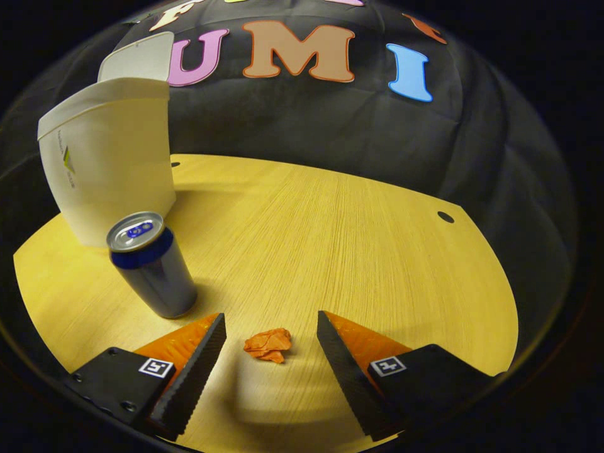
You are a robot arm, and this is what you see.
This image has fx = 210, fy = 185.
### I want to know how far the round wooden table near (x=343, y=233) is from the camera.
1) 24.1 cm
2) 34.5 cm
2)

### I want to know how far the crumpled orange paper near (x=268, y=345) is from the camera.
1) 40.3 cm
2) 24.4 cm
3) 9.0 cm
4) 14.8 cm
4)

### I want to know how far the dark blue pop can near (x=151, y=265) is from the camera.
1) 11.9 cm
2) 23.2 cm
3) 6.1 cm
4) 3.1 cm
1)

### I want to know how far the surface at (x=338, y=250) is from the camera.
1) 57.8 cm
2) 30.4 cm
2)

